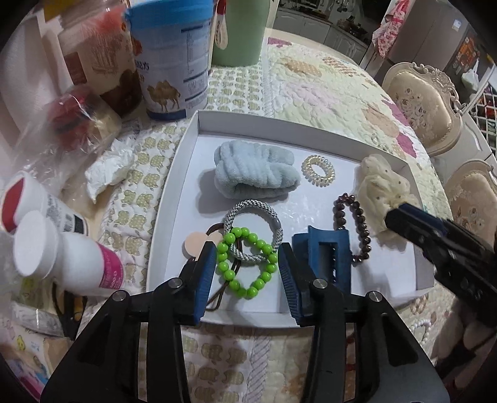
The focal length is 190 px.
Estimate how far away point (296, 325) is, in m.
0.12
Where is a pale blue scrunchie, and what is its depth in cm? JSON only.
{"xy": [249, 170], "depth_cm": 16.1}
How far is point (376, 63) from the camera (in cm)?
122.2
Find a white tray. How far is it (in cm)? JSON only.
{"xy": [192, 205], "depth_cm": 18.5}
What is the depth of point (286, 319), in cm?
13.7
